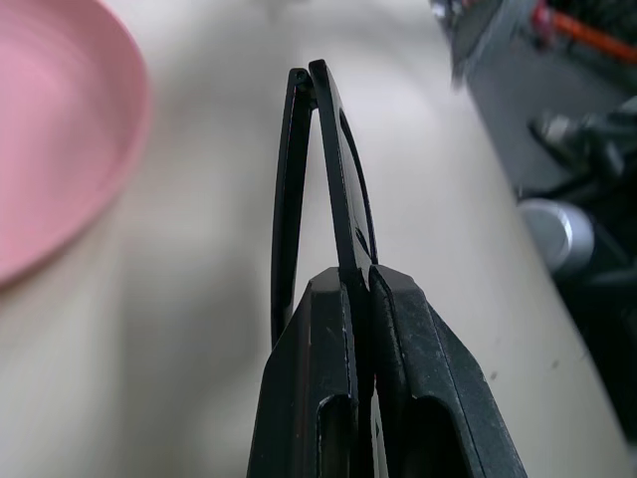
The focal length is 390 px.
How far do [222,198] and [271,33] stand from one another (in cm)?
13.6

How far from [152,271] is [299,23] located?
202 mm

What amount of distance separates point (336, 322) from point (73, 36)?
0.734ft

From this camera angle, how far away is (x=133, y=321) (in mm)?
157

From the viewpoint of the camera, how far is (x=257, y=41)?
25.2 centimetres

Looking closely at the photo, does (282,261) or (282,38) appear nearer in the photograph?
(282,261)

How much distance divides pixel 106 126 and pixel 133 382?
120mm

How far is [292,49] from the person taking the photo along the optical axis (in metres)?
0.258

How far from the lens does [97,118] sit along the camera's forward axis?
189 millimetres

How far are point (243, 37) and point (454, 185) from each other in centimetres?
16.3

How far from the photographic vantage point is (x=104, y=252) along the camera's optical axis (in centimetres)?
16.4

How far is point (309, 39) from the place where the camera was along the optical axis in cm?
26.7

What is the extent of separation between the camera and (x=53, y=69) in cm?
19.7

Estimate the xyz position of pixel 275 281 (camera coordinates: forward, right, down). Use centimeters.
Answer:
(13.2, -1.6, 1.4)

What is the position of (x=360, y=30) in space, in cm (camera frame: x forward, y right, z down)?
(28.6, 2.7, -15.3)

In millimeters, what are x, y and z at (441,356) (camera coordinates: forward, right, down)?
(64, 19, 19)

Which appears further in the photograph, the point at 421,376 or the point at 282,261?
the point at 282,261

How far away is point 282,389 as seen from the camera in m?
0.061

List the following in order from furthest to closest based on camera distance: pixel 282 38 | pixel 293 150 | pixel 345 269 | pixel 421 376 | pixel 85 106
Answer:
pixel 282 38, pixel 85 106, pixel 293 150, pixel 345 269, pixel 421 376

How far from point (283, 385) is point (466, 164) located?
23.0 centimetres

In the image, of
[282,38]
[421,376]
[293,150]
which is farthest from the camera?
[282,38]

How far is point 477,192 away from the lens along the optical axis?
0.248 m
